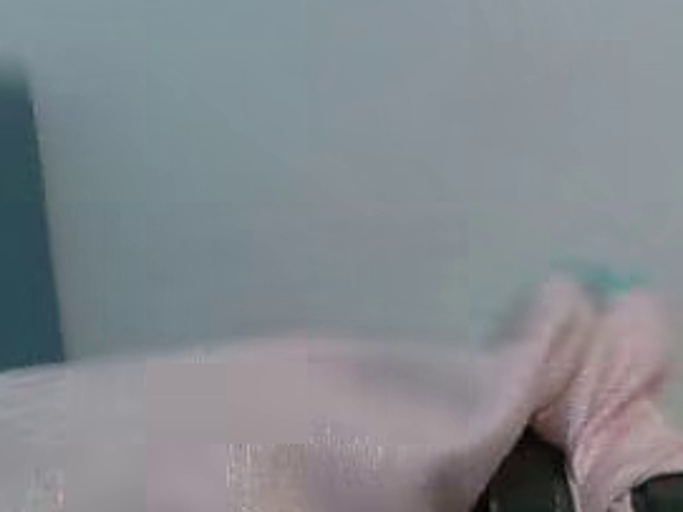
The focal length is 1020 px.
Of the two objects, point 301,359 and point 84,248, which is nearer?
point 301,359

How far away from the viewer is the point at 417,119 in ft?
2.74

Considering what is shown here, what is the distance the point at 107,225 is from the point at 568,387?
0.82 metres

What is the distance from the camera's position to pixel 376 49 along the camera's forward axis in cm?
83.2

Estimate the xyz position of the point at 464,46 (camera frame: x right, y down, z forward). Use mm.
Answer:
(100, -167, 823)

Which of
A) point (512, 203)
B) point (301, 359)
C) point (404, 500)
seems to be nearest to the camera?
point (404, 500)

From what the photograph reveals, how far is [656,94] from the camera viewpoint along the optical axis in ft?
2.65

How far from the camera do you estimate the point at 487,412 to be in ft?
0.28

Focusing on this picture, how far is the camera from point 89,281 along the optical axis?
89.1 centimetres

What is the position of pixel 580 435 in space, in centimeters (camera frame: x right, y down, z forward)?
(2.1, 1.6, 8.7)

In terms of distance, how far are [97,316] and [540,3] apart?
17.69 inches

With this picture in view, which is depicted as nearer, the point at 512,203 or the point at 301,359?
the point at 301,359

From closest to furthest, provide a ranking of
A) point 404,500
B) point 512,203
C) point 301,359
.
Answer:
point 404,500, point 301,359, point 512,203

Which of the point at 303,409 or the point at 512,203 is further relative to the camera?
the point at 512,203

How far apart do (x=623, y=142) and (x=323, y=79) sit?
0.814 feet

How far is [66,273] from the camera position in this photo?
89.1cm

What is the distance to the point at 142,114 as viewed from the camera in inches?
34.19

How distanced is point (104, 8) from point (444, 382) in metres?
0.82

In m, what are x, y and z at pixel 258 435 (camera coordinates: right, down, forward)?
(-0.007, 0.015, 0.084)

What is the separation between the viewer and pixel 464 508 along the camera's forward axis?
0.08 metres

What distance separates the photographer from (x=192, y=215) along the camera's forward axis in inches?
34.32

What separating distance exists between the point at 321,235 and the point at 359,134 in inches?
3.49

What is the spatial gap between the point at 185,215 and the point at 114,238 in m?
0.06
